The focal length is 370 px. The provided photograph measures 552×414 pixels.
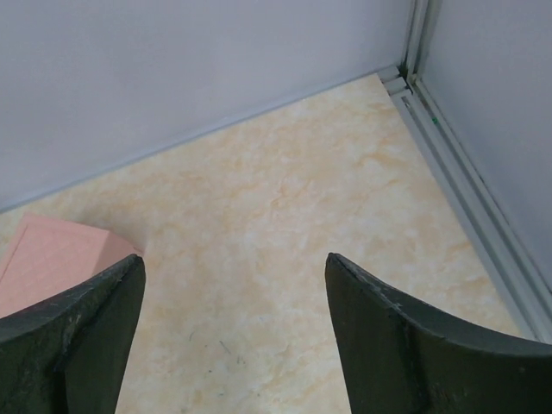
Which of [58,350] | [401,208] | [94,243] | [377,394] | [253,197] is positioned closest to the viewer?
[58,350]

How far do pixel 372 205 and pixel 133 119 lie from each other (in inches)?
16.27

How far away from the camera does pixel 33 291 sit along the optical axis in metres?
0.503

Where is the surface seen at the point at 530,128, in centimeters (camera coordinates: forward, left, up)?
(45.5, -29.3, 9.0)

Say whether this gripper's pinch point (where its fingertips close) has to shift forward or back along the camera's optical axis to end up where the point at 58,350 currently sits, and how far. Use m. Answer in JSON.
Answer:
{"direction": "back", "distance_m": 0.074}

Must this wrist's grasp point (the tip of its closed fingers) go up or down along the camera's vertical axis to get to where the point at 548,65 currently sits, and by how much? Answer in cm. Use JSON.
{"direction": "up", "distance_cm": 16.3}

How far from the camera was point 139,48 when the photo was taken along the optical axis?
499 mm

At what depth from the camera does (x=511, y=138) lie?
0.494 meters

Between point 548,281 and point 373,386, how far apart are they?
536mm

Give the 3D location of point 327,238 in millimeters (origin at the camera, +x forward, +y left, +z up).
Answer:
(571, -76, -47)

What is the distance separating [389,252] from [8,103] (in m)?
0.593

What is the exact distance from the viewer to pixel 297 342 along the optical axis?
51.9 centimetres

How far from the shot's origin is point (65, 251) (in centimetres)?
52.0

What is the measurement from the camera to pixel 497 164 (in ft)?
1.787

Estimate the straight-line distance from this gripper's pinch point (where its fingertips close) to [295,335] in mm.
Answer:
410

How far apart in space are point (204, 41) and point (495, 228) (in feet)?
1.609

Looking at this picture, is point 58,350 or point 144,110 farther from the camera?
point 144,110

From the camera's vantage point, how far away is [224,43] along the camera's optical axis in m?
0.538

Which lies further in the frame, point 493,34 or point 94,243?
point 94,243

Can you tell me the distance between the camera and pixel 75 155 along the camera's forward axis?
25.43 inches

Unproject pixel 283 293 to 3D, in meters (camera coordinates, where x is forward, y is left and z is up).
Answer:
(0.549, -0.009, -0.127)

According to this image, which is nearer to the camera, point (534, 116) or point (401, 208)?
point (534, 116)

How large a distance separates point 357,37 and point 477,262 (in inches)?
15.09

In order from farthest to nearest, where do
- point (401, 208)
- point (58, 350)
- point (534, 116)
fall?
point (401, 208)
point (534, 116)
point (58, 350)

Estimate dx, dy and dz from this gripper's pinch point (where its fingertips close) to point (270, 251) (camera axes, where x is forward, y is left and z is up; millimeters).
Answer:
(429, -7, -47)

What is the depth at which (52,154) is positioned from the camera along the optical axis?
626mm

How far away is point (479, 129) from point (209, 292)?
463 millimetres
